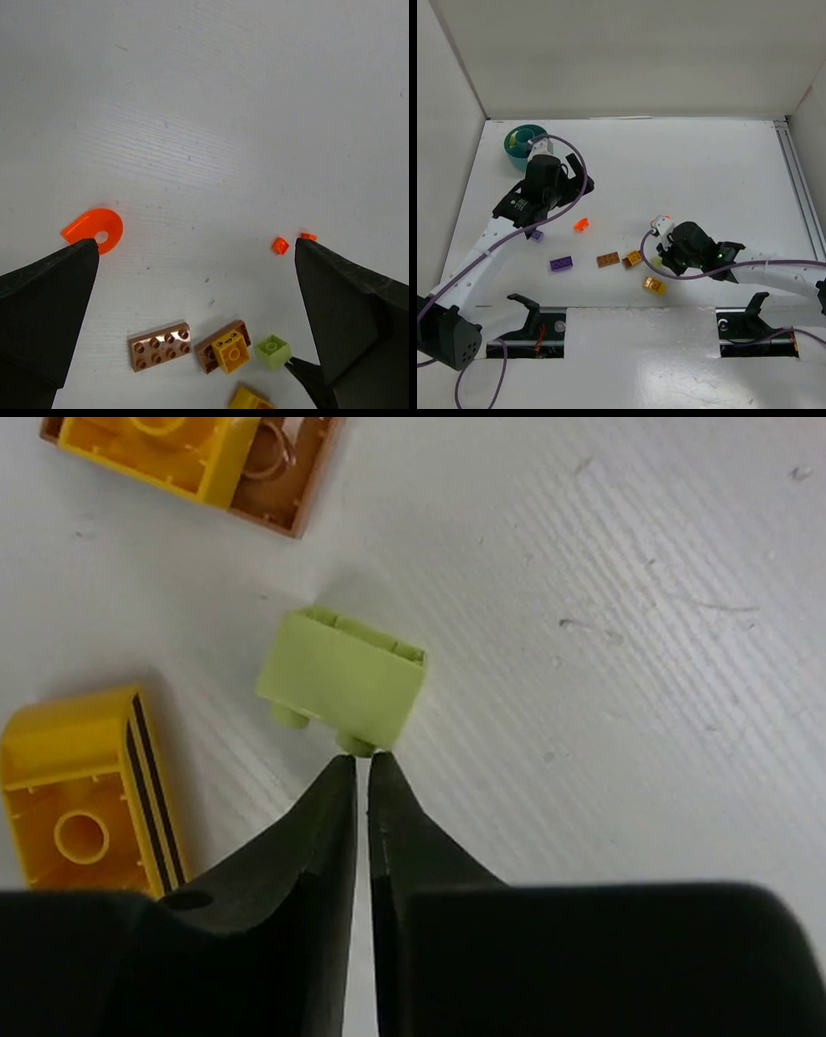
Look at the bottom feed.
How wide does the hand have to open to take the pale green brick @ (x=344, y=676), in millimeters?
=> Something like 32 mm.
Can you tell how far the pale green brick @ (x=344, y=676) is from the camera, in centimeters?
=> 14.0 cm.
